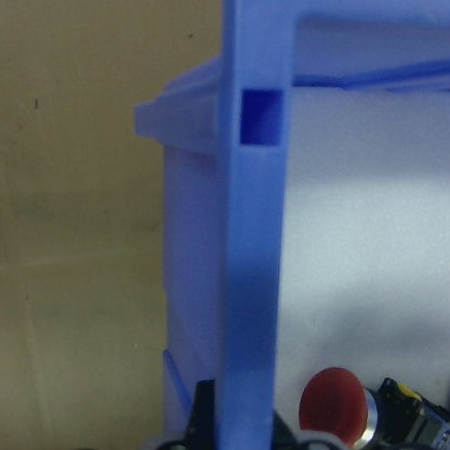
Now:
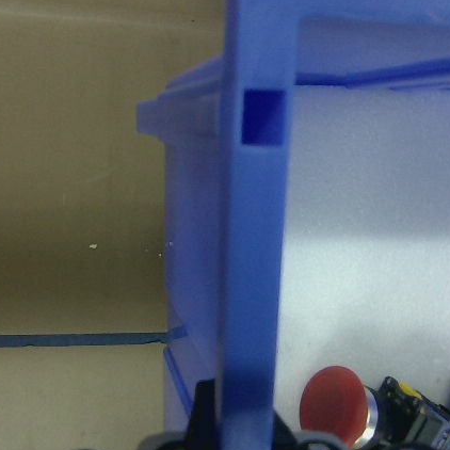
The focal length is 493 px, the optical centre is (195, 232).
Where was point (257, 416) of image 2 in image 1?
moved
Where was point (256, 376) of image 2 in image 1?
moved
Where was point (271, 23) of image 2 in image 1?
moved
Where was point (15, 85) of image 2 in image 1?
out of view
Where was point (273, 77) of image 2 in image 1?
moved
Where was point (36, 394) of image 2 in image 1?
out of view
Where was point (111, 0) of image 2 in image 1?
out of view
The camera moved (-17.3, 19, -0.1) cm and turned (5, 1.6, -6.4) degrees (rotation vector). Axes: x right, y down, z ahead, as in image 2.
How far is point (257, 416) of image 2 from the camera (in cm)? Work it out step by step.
In image 1: it moved, so can't triangulate
Depth by eye: about 10.6 cm
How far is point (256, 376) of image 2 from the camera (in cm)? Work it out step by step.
In image 1: it moved, so can't triangulate
Depth by eye: about 10.5 cm
